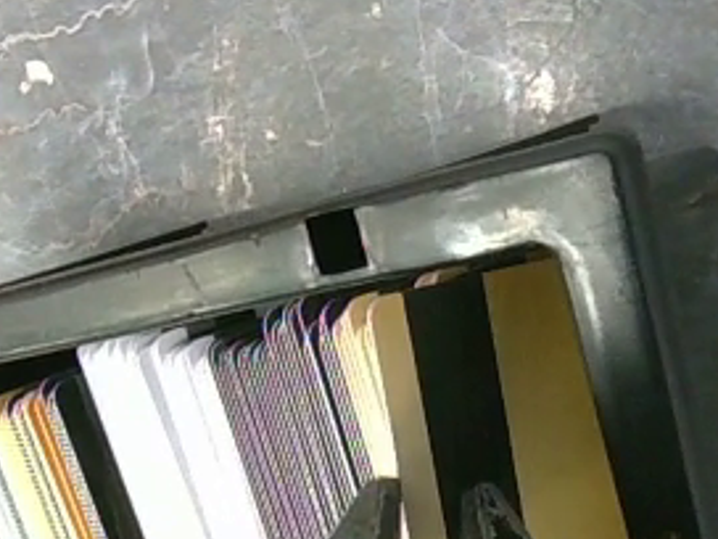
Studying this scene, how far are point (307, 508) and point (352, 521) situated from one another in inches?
2.05

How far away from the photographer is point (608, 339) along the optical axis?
0.11m

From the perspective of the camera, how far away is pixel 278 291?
13.4cm

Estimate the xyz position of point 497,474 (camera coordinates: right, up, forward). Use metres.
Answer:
(0.022, -0.032, 0.158)

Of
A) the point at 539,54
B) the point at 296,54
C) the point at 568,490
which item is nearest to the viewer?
the point at 568,490

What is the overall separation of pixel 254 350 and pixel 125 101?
3.50 inches

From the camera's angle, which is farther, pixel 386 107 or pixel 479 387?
pixel 386 107

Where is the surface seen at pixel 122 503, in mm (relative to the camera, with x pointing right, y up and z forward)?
(-45, -45, 197)

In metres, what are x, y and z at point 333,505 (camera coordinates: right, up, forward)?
(-0.004, -0.040, 0.172)

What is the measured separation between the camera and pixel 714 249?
6.86 inches

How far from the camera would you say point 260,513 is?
7.09 inches

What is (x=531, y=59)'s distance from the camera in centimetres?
18.4

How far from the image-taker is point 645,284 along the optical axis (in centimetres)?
10.6

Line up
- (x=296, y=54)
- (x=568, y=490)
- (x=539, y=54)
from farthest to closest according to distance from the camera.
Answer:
(x=296, y=54), (x=539, y=54), (x=568, y=490)

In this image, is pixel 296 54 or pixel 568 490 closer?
pixel 568 490

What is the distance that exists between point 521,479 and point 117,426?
0.08 meters

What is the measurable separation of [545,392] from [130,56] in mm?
125

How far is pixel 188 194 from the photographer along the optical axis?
0.23 m

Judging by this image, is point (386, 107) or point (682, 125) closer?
point (682, 125)

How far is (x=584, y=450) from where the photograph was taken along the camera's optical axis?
155mm

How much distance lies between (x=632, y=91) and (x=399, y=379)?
0.217 feet

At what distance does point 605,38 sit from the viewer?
0.579ft

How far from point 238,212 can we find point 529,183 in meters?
0.12
